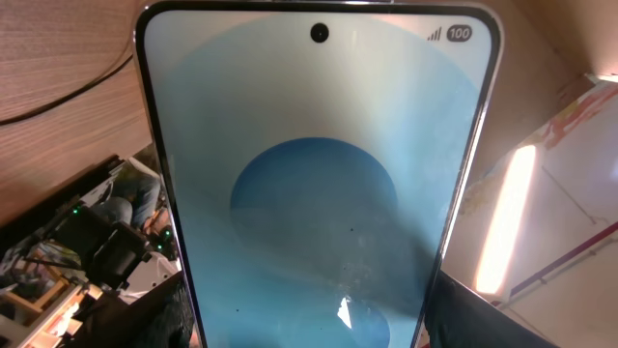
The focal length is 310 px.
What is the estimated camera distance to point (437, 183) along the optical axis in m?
0.077

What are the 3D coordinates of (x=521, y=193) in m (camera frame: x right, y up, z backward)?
(1.678, -0.149, -2.452)

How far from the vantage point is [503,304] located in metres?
2.743

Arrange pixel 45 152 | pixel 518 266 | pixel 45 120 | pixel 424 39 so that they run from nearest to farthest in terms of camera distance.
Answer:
pixel 424 39 < pixel 45 120 < pixel 45 152 < pixel 518 266

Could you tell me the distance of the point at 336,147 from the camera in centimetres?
7.5

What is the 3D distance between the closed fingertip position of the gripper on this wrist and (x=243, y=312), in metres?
0.022

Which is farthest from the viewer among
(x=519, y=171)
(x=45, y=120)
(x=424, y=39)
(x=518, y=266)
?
(x=518, y=266)

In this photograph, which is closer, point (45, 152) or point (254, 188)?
point (254, 188)

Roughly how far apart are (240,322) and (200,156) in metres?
0.056

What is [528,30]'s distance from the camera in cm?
76.7

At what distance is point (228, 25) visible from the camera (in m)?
0.064

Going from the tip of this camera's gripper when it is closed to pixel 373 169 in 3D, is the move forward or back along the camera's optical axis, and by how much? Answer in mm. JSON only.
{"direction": "back", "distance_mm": 18}

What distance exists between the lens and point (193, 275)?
90 mm

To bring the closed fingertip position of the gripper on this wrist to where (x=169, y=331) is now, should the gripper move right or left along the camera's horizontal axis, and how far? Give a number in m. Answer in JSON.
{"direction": "left", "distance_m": 0.034}

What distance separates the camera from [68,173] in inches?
17.48

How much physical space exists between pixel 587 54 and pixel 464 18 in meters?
0.953

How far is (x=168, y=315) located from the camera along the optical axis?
75 mm

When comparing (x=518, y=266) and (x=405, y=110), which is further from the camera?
(x=518, y=266)

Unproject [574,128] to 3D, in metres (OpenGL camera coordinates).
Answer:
(2.080, 0.368, -2.432)

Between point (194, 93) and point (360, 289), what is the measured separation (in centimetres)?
7.0

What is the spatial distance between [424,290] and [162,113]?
86mm

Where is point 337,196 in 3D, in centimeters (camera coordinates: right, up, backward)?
(0.7, -0.6, -8.0)

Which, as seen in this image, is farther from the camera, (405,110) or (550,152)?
(550,152)

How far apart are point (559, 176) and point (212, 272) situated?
3.137m

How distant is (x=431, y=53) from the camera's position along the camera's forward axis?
6.6cm

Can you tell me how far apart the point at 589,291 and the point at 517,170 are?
1.040 m

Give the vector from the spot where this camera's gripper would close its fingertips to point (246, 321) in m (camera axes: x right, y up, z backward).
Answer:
(-0.019, -0.013, -0.003)
